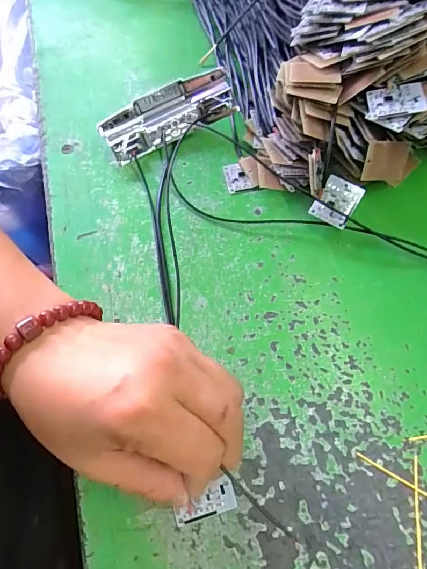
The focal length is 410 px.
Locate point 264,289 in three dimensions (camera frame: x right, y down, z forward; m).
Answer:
(0.033, 0.003, 0.263)

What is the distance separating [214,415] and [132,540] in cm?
8.5

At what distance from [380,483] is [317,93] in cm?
23.6

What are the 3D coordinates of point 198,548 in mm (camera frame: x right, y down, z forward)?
(-7, 132, 207)

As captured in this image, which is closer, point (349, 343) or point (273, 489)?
point (273, 489)

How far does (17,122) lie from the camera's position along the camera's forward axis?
1.189 ft

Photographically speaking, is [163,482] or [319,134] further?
[319,134]

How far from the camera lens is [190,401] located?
0.595 ft

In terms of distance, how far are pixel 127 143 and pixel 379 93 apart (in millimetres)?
174

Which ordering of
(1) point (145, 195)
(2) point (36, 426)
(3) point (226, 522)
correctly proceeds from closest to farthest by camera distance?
1. (2) point (36, 426)
2. (3) point (226, 522)
3. (1) point (145, 195)

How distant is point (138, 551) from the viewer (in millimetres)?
207

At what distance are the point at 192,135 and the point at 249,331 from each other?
15.8 cm

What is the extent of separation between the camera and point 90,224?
28.7cm

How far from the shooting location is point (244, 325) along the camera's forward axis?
25.4cm

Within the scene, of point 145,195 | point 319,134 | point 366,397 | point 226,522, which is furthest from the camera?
point 145,195

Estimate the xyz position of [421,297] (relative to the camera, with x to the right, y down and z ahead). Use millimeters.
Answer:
(132, 8, 259)

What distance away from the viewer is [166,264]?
0.899 feet

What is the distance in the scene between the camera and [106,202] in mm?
295

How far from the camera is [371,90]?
26.1cm

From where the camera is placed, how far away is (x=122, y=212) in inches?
11.46
